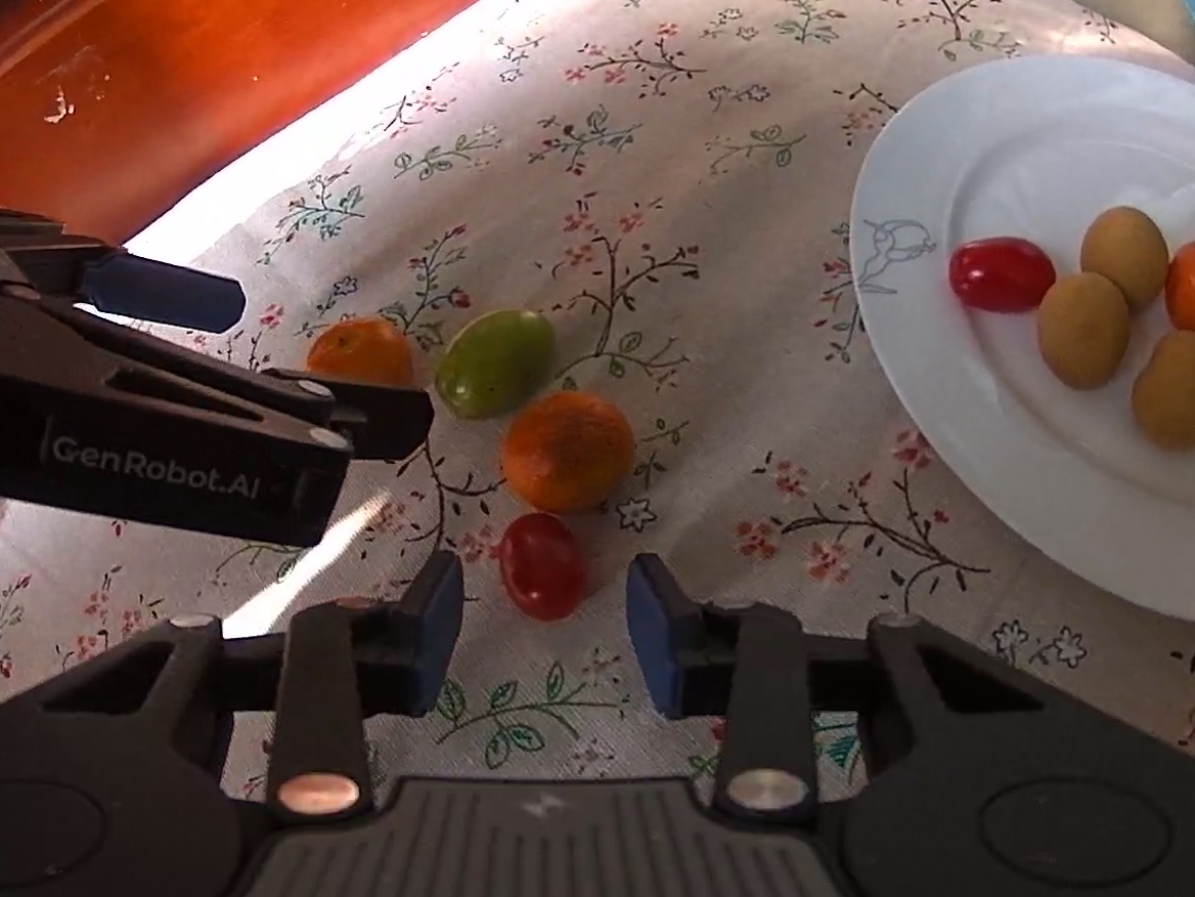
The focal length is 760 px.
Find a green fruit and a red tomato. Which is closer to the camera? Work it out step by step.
Green fruit: at (502, 355), depth ≈ 19.9 cm
Red tomato: at (542, 568), depth ≈ 16.7 cm
Comparison: 16.7 < 19.9
Answer: red tomato
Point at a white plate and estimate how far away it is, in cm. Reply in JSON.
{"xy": [1025, 147], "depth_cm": 20.4}
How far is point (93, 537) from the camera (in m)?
0.225
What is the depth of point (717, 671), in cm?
9.3
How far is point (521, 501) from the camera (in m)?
0.194
